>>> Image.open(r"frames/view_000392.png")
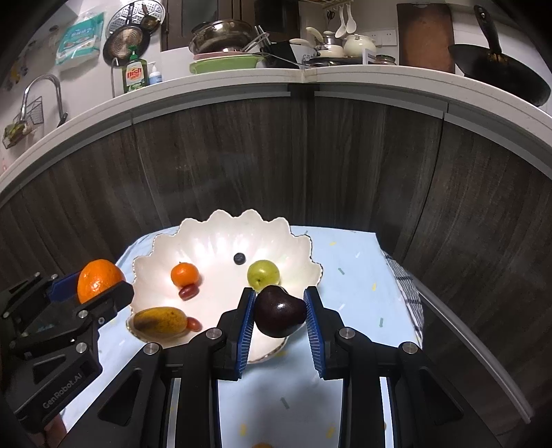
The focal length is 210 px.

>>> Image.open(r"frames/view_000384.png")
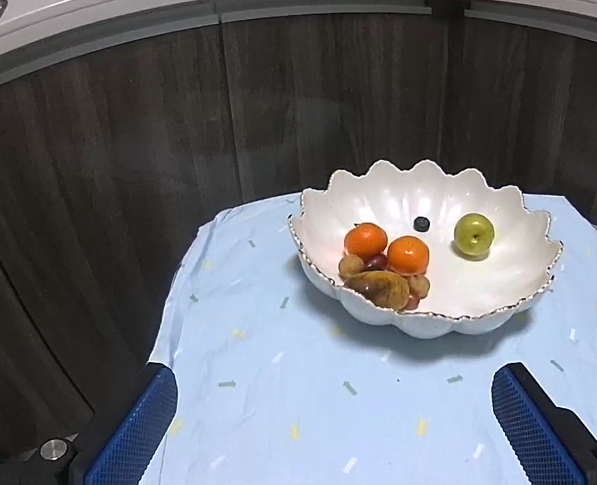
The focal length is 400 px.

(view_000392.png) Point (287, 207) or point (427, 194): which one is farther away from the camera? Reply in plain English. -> Of point (287, 207) and point (427, 194), the one farther from the camera is point (287, 207).
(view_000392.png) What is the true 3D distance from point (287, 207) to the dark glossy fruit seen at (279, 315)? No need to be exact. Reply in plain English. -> Measured in 3D, the distance from point (287, 207) to the dark glossy fruit seen at (279, 315) is 598 millimetres.
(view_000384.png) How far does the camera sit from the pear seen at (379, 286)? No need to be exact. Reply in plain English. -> In camera coordinates, the pear seen at (379, 286) has a depth of 317 millimetres.
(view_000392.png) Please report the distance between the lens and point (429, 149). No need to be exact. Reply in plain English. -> Measured from the camera, point (429, 149) is 261 millimetres away.
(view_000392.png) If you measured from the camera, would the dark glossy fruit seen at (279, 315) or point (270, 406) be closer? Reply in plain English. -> In the depth comparison of the dark glossy fruit seen at (279, 315) and point (270, 406), the closer one is the dark glossy fruit seen at (279, 315).
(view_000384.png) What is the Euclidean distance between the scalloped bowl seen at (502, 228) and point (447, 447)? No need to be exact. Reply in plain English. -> The straight-line distance between the scalloped bowl seen at (502, 228) and point (447, 447) is 285 millimetres.
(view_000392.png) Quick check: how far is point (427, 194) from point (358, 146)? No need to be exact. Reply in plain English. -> Point (427, 194) and point (358, 146) sit about 181 millimetres from each other.
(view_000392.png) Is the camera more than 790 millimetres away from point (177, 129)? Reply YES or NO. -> NO.
